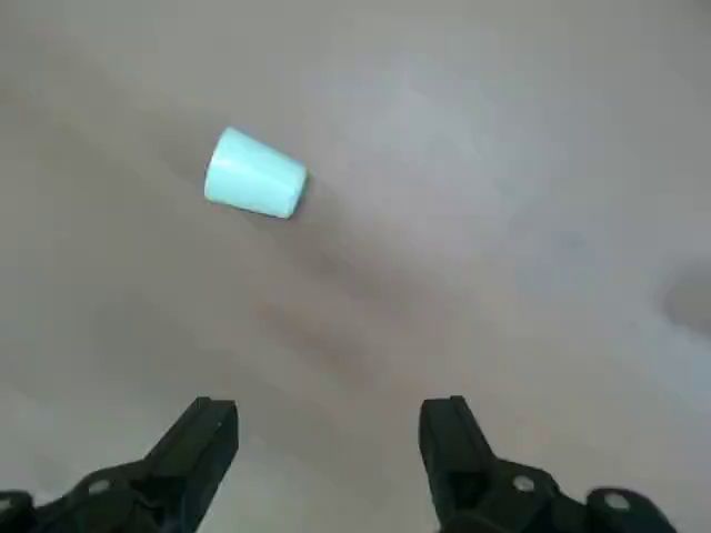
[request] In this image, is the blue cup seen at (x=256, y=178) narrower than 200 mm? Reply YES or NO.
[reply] YES
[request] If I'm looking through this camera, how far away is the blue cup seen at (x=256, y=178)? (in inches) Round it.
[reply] 16
